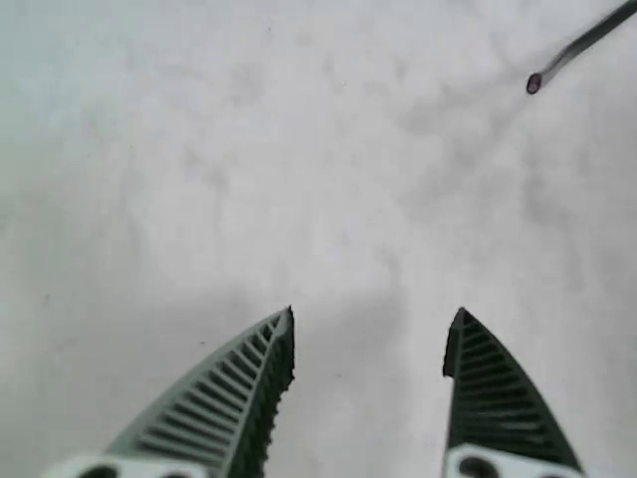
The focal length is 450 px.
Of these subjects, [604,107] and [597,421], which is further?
[604,107]

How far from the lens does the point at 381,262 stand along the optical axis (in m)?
0.149

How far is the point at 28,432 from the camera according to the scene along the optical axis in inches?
5.75

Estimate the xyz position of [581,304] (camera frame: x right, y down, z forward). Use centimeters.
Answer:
(8.1, 2.0, 14.0)

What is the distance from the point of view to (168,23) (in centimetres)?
18.0

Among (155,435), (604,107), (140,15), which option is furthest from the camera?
(140,15)

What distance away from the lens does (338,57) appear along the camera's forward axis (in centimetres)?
16.9

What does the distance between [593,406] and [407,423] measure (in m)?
0.055

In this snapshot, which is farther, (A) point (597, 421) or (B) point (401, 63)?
(B) point (401, 63)

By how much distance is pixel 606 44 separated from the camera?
6.31 inches

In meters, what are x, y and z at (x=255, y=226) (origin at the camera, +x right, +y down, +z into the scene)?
(-0.022, -0.004, 0.156)

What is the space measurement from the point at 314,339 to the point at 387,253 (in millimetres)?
37

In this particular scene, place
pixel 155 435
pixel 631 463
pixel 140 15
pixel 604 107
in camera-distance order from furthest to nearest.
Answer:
pixel 140 15, pixel 604 107, pixel 631 463, pixel 155 435

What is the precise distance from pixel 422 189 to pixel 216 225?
0.072 metres

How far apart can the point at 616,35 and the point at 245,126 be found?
5.43 inches

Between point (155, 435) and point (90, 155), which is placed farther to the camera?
point (90, 155)

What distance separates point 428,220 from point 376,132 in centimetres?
3.7

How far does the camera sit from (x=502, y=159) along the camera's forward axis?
15.4 centimetres

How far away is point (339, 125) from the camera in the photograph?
16.2 centimetres

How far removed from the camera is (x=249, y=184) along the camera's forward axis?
0.160 metres

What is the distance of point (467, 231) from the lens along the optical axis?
14.9 centimetres

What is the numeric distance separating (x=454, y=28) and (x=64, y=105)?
0.496ft

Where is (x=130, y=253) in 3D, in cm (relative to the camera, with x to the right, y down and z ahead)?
(-6.6, 0.5, 15.8)
